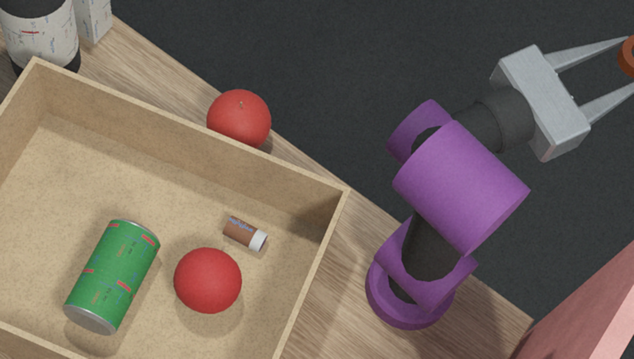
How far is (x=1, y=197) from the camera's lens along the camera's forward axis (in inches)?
44.84

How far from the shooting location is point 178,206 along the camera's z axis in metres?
1.166

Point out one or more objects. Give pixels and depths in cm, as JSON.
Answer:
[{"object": "battery", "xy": [244, 233], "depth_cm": 113.5}]

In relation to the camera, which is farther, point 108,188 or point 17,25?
point 108,188

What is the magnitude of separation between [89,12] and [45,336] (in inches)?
16.04

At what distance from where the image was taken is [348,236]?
1.182m

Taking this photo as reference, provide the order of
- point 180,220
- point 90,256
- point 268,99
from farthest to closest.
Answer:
1. point 268,99
2. point 180,220
3. point 90,256

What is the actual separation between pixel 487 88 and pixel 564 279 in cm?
52.5

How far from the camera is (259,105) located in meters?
1.167

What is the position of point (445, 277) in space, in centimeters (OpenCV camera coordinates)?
(14.1, 10.7, 103.0)

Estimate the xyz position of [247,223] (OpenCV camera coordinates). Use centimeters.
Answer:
(-8.6, 5.4, 116.8)

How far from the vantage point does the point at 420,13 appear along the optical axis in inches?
97.31

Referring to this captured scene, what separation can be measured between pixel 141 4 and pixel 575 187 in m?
1.167

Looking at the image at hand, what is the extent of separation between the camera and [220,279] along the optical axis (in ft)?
3.454

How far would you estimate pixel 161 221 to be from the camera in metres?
1.154

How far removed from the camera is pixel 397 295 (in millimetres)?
1113

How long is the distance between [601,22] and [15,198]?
185.6 cm

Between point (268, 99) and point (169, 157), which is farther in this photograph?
point (268, 99)
